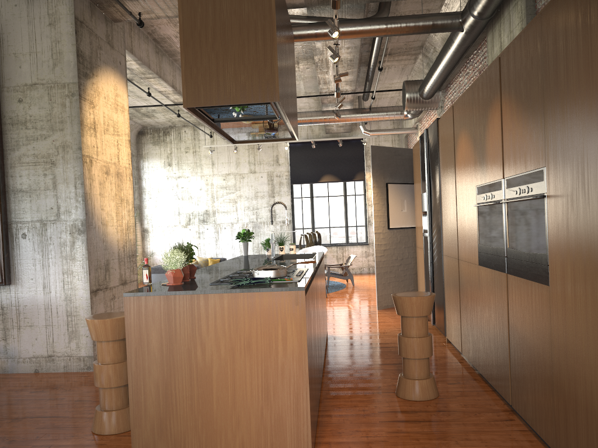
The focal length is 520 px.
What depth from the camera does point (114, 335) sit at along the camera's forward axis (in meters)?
4.31

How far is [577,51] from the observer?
291 centimetres

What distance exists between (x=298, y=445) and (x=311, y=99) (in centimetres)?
1254

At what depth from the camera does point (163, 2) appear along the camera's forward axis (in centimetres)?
676

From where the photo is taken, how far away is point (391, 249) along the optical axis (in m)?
10.1

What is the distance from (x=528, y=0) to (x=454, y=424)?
4.65m

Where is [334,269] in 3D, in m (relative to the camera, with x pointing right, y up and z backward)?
(1.20, -0.97, -17.23)

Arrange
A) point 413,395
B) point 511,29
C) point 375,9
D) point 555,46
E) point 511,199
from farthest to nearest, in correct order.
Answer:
point 375,9 > point 511,29 > point 413,395 > point 511,199 > point 555,46

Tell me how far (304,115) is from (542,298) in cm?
1008

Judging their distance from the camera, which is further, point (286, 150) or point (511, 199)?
point (286, 150)

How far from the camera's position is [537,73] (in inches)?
138

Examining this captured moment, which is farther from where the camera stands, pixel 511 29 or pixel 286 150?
pixel 286 150

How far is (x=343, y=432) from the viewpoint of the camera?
13.6 feet

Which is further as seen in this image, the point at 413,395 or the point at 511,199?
the point at 413,395

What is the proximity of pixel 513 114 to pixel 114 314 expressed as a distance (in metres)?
3.69

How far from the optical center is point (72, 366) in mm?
6341

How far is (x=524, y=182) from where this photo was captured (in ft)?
12.6

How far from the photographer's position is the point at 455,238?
6.17 meters

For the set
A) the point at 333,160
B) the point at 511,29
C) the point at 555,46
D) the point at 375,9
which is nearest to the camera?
the point at 555,46

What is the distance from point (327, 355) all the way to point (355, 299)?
483cm

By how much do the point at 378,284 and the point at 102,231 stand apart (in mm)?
5234

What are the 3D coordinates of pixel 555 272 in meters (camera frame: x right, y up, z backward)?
(1.65, -0.21, -3.35)

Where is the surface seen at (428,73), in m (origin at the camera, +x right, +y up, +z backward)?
(2.41, 3.10, -9.59)
